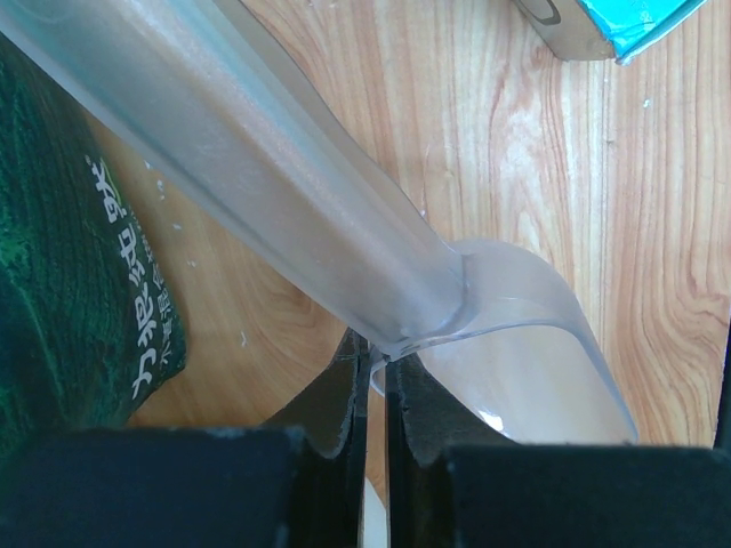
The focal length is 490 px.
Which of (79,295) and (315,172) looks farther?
(79,295)

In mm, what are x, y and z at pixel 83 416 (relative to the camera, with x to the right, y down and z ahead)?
(-70, 35, 124)

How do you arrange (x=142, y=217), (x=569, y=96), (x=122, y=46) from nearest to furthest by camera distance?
(x=122, y=46), (x=569, y=96), (x=142, y=217)

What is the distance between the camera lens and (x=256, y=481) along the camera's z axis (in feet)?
0.102

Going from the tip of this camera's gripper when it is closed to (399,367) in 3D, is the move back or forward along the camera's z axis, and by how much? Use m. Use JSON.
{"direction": "back", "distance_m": 0.041}

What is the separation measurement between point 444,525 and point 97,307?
0.120m

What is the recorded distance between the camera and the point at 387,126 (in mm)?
170

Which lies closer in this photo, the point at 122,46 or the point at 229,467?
the point at 229,467

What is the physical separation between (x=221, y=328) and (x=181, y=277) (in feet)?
0.085

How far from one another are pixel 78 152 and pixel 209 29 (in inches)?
2.94

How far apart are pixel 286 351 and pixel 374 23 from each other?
12.8 cm

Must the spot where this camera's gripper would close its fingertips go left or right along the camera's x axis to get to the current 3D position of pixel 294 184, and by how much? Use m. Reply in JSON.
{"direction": "left", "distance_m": 0.017}

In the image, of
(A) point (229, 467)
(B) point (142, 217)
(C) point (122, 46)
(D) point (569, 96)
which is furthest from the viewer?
(B) point (142, 217)

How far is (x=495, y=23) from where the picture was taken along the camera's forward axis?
0.510ft

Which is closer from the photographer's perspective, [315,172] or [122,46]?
[122,46]

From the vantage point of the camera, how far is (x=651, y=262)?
18.7 centimetres

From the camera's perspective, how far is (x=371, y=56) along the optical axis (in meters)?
0.161

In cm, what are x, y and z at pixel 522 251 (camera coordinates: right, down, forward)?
(5.9, -0.8, 18.2)

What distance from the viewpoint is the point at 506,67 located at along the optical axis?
161 millimetres

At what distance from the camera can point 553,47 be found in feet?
0.495

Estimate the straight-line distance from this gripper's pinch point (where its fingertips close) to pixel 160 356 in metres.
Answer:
0.081

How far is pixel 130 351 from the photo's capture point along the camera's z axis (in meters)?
0.148

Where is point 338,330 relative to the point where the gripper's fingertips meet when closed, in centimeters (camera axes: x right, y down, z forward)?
(-1.5, 0.4, 5.4)

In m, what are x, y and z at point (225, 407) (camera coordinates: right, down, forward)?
(-0.062, 0.059, 0.221)

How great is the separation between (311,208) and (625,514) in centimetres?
7.6

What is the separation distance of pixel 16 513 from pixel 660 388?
238mm

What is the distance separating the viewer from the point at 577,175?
0.571ft
